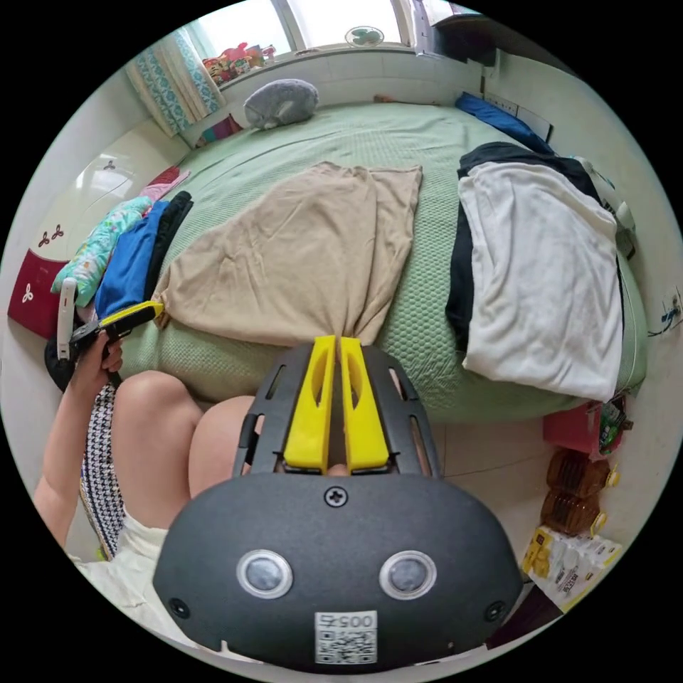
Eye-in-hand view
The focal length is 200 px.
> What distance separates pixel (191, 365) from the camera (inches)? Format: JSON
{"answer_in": 9.2}
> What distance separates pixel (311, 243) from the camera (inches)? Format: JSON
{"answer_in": 9.0}
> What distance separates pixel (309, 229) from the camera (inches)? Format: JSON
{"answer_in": 9.3}
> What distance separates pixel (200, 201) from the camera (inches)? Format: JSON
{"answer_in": 14.9}
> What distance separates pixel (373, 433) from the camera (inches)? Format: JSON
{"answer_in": 2.7}
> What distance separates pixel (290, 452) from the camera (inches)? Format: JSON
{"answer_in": 2.4}
